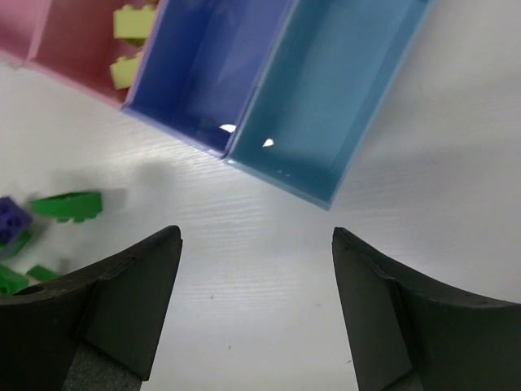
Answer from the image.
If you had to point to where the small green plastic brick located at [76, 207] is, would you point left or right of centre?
left
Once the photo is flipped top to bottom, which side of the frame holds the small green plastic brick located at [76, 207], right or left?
left
